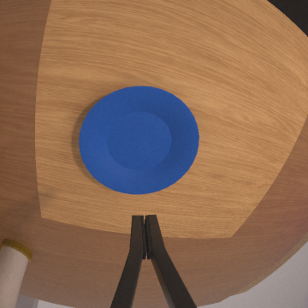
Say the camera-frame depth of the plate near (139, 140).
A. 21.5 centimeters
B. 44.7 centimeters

A

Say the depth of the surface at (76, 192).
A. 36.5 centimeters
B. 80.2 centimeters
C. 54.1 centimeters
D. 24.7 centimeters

D

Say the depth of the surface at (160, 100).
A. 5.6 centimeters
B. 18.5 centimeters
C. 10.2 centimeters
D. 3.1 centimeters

B

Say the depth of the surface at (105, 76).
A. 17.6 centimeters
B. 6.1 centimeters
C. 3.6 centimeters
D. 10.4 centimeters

A

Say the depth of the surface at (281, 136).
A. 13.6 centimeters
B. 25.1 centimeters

B

